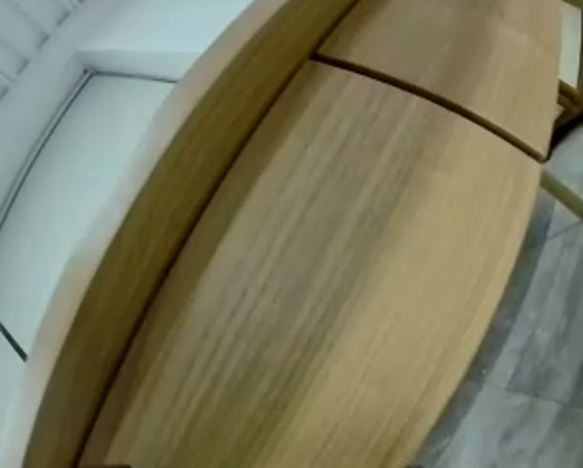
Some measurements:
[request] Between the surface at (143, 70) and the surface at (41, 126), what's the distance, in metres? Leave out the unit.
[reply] 0.85
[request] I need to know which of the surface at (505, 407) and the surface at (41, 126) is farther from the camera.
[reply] surface at (41, 126)
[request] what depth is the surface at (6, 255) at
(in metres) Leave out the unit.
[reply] 1.39
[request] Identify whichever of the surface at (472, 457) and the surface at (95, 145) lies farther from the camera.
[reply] surface at (95, 145)
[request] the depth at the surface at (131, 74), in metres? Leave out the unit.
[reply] 1.70
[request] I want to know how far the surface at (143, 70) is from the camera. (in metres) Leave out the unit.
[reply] 1.62
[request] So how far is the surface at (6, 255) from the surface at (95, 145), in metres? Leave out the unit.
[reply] 0.92
